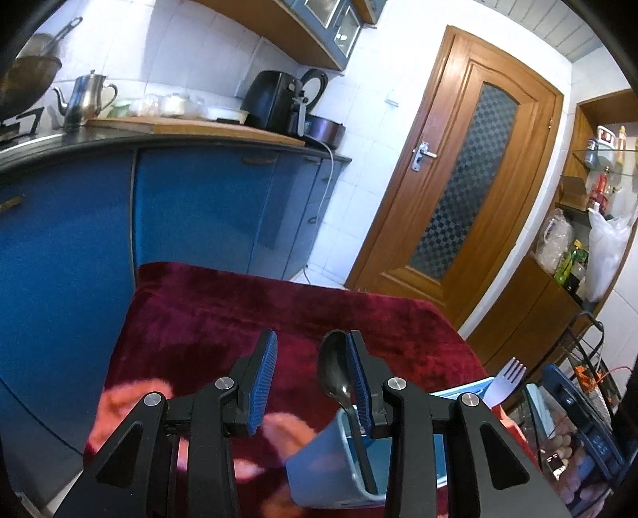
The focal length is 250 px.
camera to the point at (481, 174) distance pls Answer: 41.7 inches.
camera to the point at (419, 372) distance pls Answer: 12.7 inches.
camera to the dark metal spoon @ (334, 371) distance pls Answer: 5.2 inches.
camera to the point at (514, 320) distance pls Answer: 36.6 inches.
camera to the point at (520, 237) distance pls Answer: 42.4 inches.
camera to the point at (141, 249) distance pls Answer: 15.1 inches.
